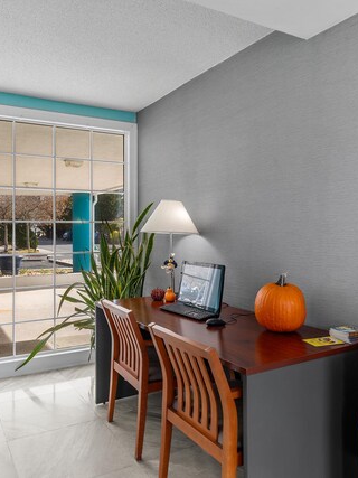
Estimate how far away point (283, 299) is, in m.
2.141
